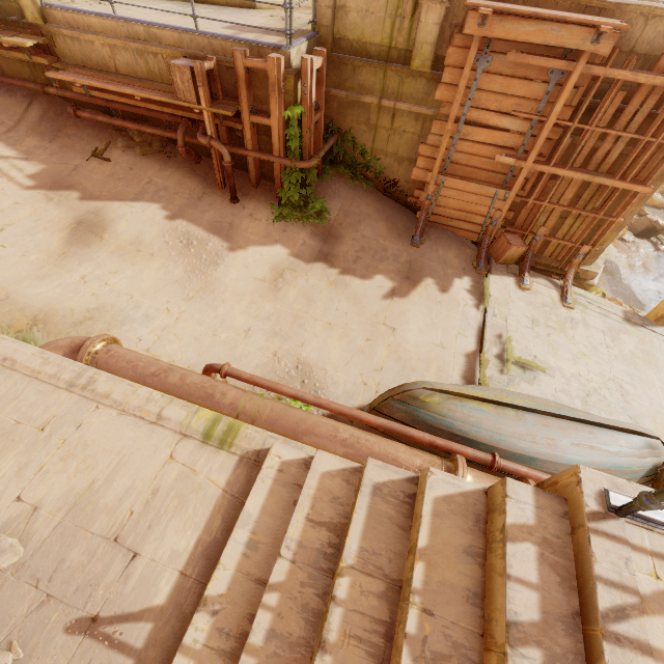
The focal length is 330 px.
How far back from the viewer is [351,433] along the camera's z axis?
14.8 ft

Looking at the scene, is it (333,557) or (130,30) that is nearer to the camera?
(333,557)

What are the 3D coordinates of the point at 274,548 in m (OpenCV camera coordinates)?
(-0.50, 1.87, 2.87)

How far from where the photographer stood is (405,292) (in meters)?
7.88

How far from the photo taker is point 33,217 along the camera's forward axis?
730 cm

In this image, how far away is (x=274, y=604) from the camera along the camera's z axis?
247 cm

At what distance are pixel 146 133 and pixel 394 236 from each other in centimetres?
692

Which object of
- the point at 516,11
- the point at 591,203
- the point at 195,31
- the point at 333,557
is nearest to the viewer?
the point at 333,557

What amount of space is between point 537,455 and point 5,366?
23.6 ft

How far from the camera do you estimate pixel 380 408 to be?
5.45 metres

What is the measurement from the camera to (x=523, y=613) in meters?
1.92

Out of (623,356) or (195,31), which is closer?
(195,31)

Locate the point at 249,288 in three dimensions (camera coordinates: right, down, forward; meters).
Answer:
(-1.81, -0.95, 7.30)

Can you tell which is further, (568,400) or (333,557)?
(568,400)

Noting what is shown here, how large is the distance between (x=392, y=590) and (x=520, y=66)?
9282 mm

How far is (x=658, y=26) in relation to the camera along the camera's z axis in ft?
20.0

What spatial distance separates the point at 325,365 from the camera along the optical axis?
21.3 feet

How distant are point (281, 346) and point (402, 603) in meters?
4.86

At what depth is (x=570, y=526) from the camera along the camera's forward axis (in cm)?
223

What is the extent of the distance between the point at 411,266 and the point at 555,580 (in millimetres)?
7196

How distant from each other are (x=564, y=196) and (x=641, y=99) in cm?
214

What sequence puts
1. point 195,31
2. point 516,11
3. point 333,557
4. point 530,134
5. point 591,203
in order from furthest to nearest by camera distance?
point 591,203 > point 530,134 > point 195,31 > point 516,11 > point 333,557

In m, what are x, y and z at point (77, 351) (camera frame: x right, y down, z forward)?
(-3.86, 0.29, 5.03)
